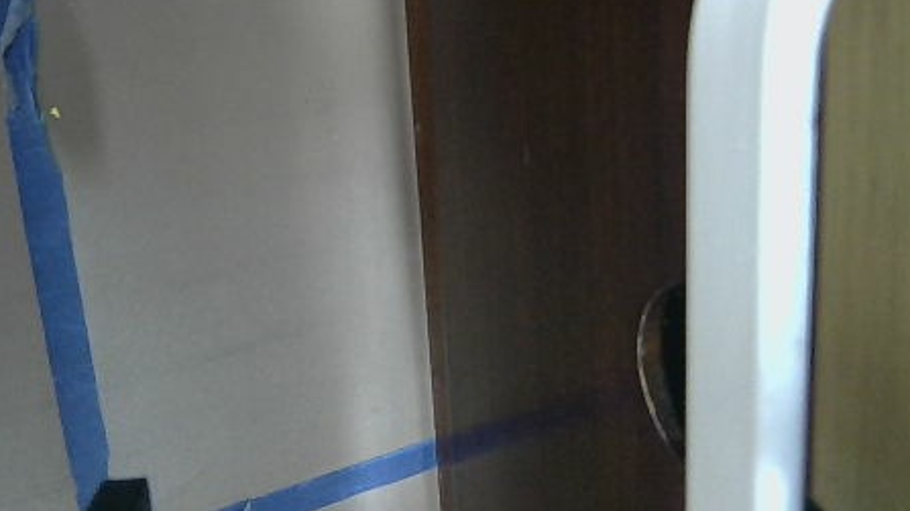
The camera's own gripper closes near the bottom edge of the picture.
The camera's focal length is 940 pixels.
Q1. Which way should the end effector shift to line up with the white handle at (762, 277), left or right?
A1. right

